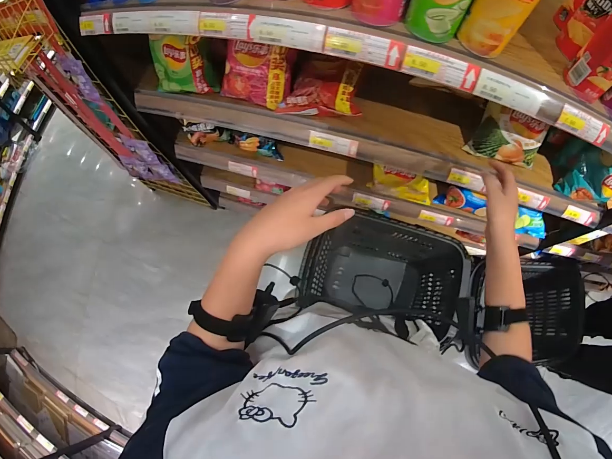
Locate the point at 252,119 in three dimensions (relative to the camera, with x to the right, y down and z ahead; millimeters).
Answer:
(-118, -227, 653)

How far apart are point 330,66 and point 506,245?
1.390 feet

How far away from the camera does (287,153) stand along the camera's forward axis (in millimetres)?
868

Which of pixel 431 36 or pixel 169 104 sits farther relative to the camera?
pixel 169 104

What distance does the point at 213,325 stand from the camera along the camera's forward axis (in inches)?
13.53

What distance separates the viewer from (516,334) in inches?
13.74

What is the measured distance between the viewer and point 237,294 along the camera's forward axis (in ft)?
1.131

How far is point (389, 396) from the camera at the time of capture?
227 millimetres

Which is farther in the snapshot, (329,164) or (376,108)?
(329,164)

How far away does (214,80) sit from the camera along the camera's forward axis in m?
0.602

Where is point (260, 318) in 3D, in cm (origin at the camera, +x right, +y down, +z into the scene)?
(-6.0, 11.4, 40.4)

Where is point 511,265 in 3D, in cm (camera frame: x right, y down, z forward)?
(27.4, 5.4, 37.5)

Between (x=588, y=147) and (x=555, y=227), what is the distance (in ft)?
1.435

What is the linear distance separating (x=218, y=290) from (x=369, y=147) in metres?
0.396

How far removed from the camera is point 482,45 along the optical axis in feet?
0.971

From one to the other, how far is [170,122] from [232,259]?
0.619 metres

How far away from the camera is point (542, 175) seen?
549mm

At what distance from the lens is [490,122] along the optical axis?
502 millimetres

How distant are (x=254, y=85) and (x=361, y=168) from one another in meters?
0.405

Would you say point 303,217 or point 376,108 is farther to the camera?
point 376,108

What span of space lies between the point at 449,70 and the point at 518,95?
0.322ft

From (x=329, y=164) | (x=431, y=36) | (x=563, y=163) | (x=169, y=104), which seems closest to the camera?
(x=431, y=36)

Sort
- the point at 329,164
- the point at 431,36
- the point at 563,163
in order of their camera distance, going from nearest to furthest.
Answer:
the point at 431,36 < the point at 563,163 < the point at 329,164
